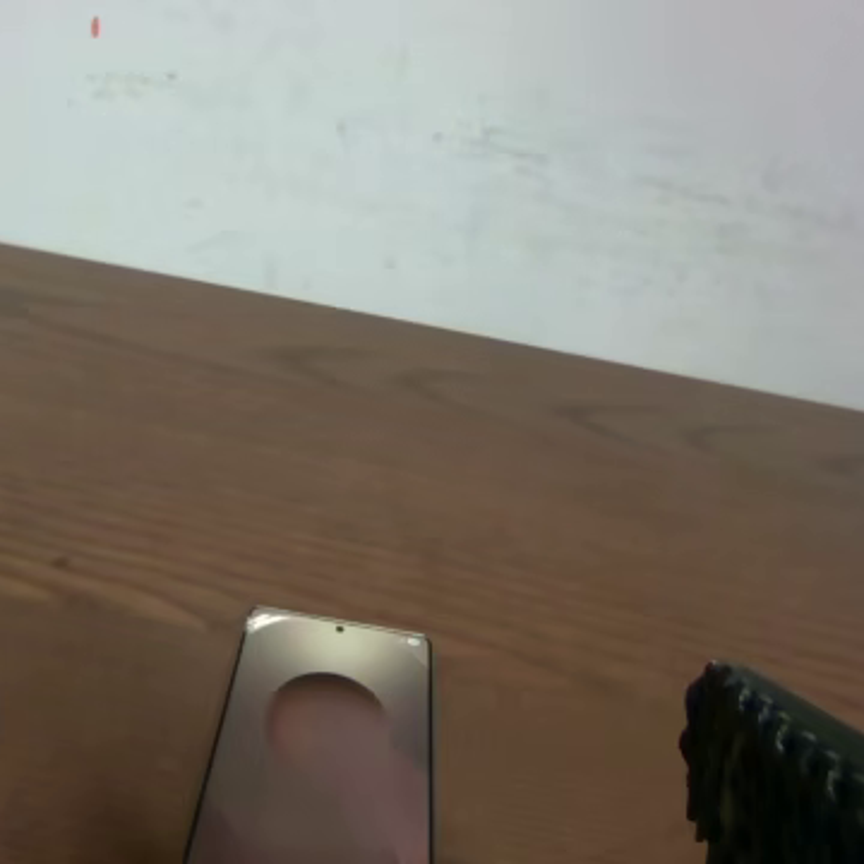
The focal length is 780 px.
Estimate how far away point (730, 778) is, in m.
0.09
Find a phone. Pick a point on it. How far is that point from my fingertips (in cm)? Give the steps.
Where the fingertips would meet: pixel (334, 708), depth ≈ 9.5 cm
Phone: pixel (318, 781), depth ≈ 26.1 cm
Ahead = object depth - fingertip depth = 26.1 - 9.5 = 16.6 cm
Right of the fingertips ≈ -0.7 cm
Down from the fingertips ≈ 8.3 cm
Distance = √(ahead² + right² + down²) = √(16.6² + (-0.7)² + 8.3²) = 18.6 cm
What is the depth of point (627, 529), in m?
0.43
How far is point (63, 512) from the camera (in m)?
0.36
